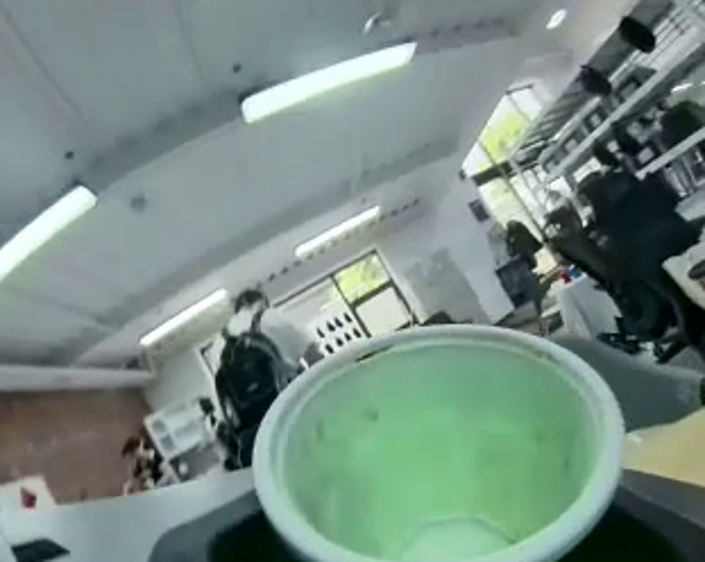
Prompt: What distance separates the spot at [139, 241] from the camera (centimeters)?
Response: 312.9 centimeters.

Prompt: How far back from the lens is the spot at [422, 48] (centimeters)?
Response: 241.3 centimeters.

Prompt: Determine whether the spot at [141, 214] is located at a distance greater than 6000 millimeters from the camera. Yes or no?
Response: No.

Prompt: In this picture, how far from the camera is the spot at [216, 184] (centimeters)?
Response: 306.0 centimeters.

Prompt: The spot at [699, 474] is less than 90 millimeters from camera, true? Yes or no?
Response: No.

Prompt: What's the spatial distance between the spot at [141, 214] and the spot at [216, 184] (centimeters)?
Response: 67.9 centimeters.

